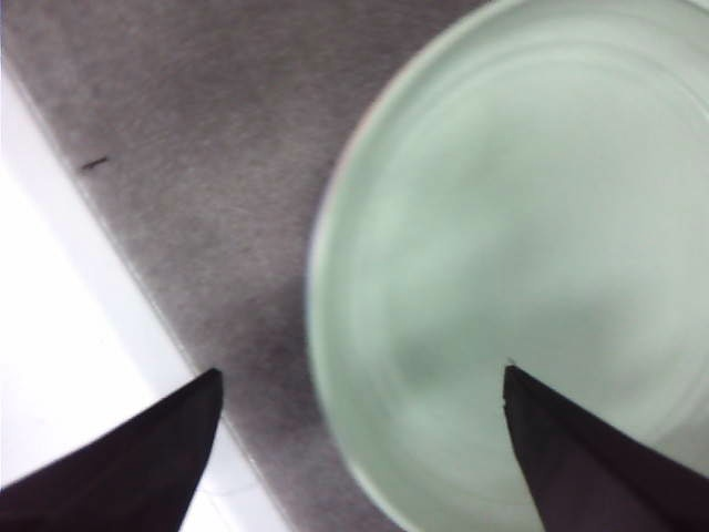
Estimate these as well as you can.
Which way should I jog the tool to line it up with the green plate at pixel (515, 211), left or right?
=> Right
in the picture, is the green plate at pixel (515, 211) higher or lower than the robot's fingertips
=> Higher
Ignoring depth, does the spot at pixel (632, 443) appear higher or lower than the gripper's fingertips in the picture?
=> Lower
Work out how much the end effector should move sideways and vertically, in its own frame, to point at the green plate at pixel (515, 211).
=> Right: 5.6 centimetres and up: 2.3 centimetres
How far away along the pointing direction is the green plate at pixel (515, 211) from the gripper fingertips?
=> 7.8 centimetres
